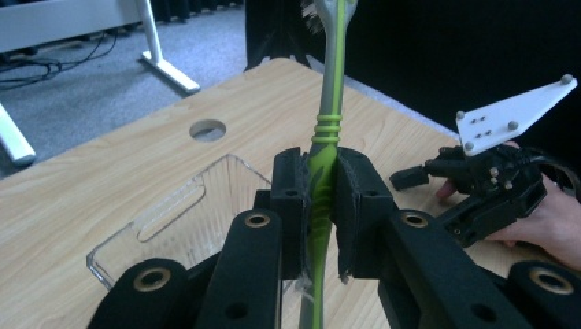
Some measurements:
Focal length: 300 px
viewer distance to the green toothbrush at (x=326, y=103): 97 millimeters.
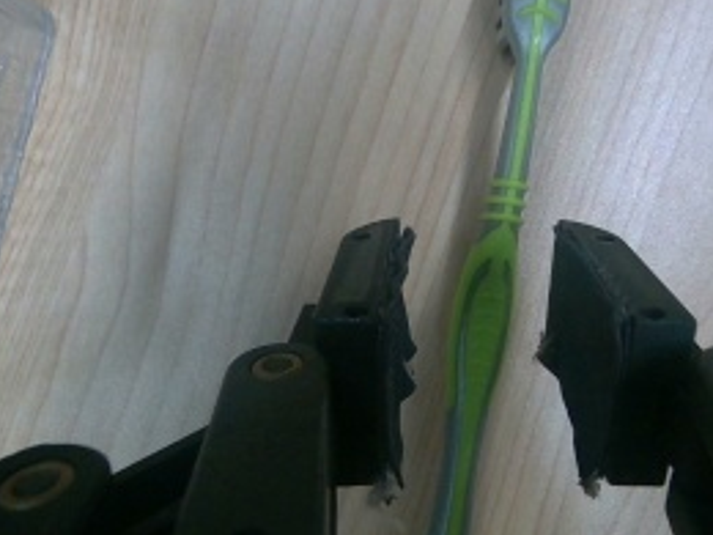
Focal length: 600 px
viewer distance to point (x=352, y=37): 133 millimeters.
